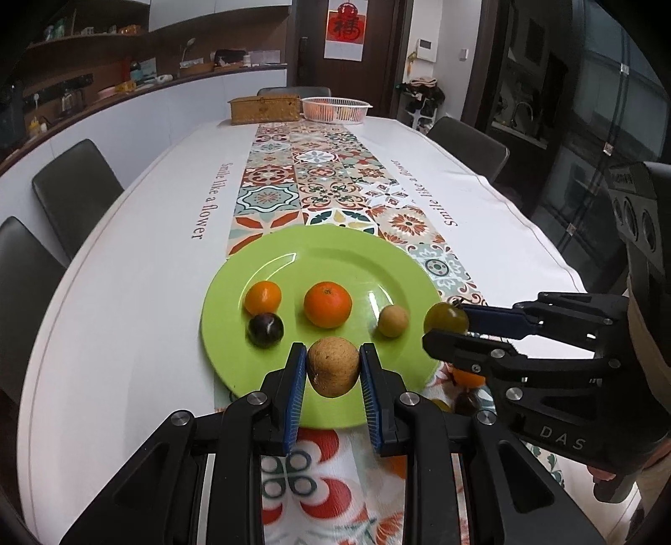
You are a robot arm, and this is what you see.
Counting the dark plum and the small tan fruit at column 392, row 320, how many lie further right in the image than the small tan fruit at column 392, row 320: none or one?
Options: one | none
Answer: none
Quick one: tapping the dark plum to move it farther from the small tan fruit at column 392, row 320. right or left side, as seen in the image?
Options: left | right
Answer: right
